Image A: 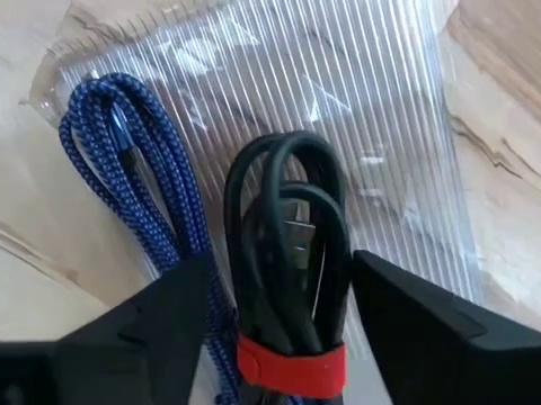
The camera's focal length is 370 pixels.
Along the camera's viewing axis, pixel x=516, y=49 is 121mm out.
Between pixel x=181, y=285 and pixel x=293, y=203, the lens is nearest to pixel x=181, y=285.
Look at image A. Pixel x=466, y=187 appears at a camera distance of 131mm.
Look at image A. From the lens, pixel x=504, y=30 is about 119mm away.
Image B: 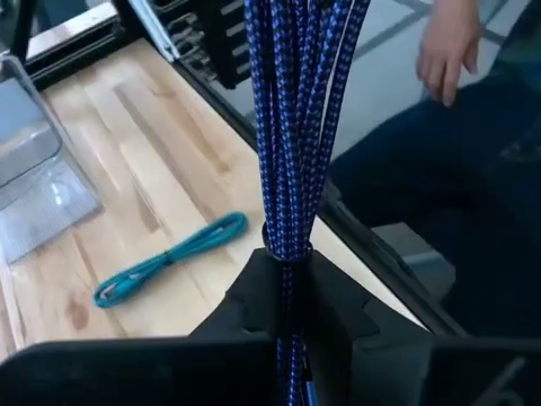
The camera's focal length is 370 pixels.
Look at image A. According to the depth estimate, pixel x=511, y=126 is 128mm from the camera.
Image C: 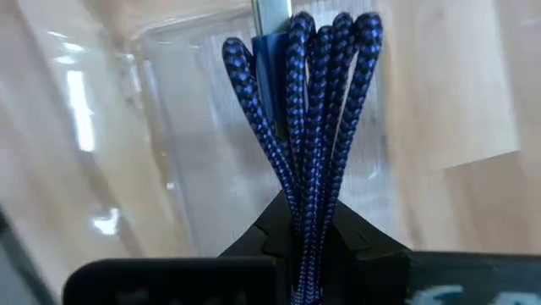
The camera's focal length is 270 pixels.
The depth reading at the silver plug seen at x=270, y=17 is 67mm.
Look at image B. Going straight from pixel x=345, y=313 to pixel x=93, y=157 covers 489mm.
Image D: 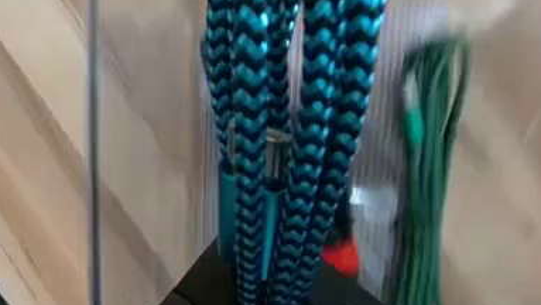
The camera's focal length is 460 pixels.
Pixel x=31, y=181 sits 235mm from the camera.
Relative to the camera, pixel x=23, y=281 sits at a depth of 242mm.
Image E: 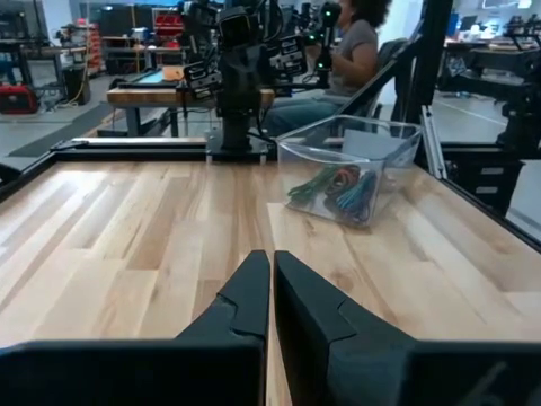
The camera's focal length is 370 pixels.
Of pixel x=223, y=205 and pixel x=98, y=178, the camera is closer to pixel x=223, y=205.
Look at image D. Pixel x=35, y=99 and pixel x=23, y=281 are 104mm apart.
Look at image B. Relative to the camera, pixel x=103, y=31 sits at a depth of 616mm.
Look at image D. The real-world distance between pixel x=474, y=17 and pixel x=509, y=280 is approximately 127mm.
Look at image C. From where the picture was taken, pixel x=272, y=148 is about 69mm away.
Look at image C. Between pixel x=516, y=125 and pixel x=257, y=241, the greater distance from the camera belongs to pixel x=516, y=125.
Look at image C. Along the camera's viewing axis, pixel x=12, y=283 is 201mm out.
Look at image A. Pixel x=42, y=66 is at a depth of 107mm.
